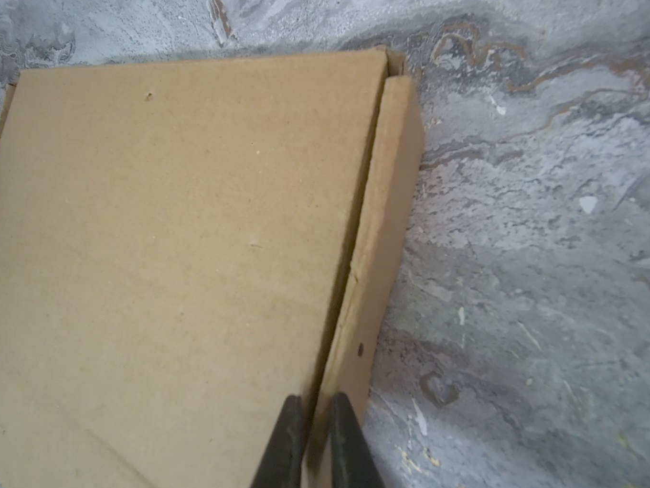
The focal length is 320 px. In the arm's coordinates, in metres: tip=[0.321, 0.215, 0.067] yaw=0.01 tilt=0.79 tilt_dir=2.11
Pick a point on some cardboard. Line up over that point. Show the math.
Cardboard: pixel (180, 265)
Where the gripper would land: (312, 410)
Gap right in the image: about -0.060 m
Gap up in the image: about 0.043 m
Image right, in the arm's axes = (cos(yaw), sin(yaw)) = (cos(0.01), sin(0.01)) = (1.000, 0.010)
Image up, in the arm's axes = (-sin(yaw), cos(yaw)) = (-0.010, 1.000)
Move = gap right * image right + gap up * image up = -0.060 * (1.000, 0.010) + 0.043 * (-0.010, 1.000) = (-0.060, 0.042) m
New position = tip + move = (0.321, 0.215) + (-0.060, 0.042) = (0.261, 0.257) m
Length of the move = sqrt((-0.060)^2 + 0.042^2) = 0.073 m
Already lined up (within 0.02 m)? 0.073 >= 0.02, so no
